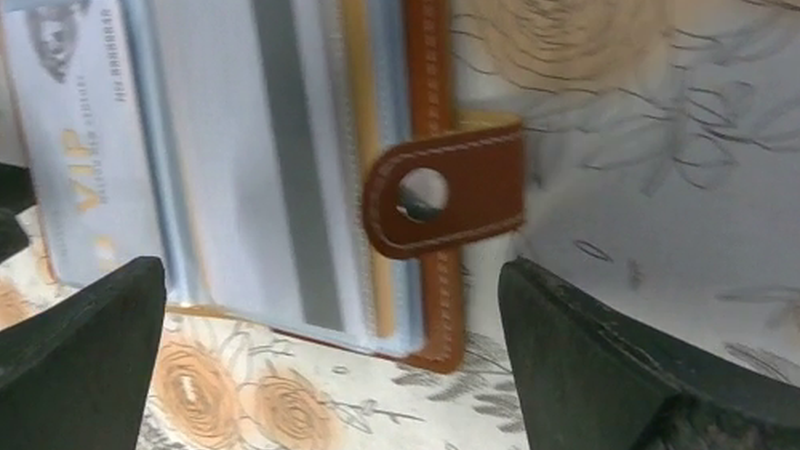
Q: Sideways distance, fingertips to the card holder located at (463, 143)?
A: 1.0 inches right.
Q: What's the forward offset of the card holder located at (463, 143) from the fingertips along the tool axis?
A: 0.3 inches.
